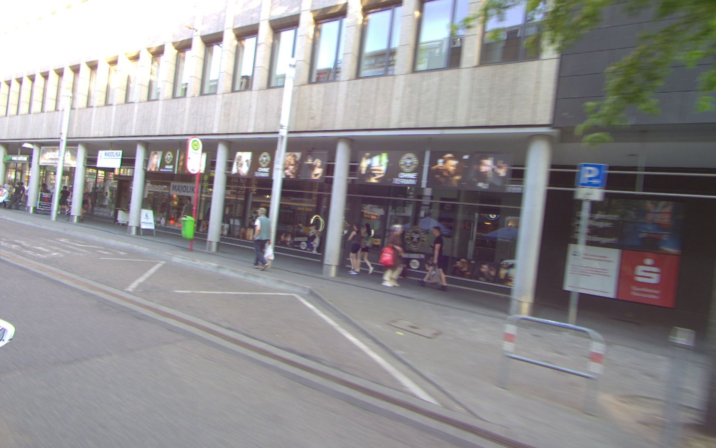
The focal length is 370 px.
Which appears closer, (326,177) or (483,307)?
(483,307)

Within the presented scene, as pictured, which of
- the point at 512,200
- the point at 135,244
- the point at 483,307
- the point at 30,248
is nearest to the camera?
the point at 483,307

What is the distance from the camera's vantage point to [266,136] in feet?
38.3

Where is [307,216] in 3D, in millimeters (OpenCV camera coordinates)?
(-2483, -807, 17406)

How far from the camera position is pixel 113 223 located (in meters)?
22.1

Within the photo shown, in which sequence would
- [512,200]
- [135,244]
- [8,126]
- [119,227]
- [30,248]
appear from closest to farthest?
[30,248] → [135,244] → [512,200] → [119,227] → [8,126]

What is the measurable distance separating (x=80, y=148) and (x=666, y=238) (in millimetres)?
23403

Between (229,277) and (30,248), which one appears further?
(30,248)

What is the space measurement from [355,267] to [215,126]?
267 inches

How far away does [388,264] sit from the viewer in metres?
9.92

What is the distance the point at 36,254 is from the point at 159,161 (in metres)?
6.54

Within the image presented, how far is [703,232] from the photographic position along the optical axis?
8825 millimetres

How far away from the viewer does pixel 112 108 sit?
1613cm

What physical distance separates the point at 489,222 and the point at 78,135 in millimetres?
19617

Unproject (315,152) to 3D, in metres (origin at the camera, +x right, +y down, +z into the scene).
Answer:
(-1.56, -2.76, 12.96)

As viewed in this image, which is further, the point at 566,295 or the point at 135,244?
the point at 135,244

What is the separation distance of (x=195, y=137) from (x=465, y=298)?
10709mm

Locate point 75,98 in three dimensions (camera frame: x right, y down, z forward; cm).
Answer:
(-1461, -671, 1894)

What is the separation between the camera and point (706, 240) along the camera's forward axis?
28.9 ft

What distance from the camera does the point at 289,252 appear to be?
15349 mm

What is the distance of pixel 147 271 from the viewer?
8.70 m

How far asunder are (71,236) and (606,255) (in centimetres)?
1746

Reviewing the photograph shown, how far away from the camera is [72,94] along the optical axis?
61.8ft
